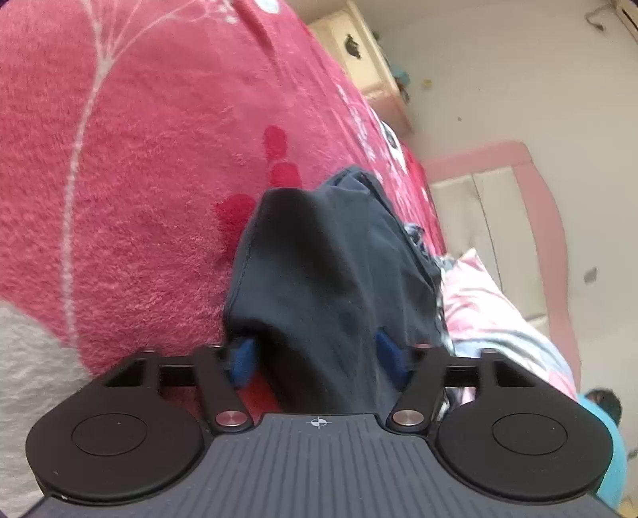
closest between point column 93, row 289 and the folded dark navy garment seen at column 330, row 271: Point column 93, row 289
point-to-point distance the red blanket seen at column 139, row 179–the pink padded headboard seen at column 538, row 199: 1245 mm
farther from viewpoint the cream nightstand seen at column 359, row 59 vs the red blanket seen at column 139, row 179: The cream nightstand
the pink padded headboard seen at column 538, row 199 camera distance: 919 mm
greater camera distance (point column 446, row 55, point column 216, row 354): Point column 446, row 55
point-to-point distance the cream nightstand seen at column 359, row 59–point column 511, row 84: 738 mm
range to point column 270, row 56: 217 mm
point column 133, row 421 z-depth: 51 mm
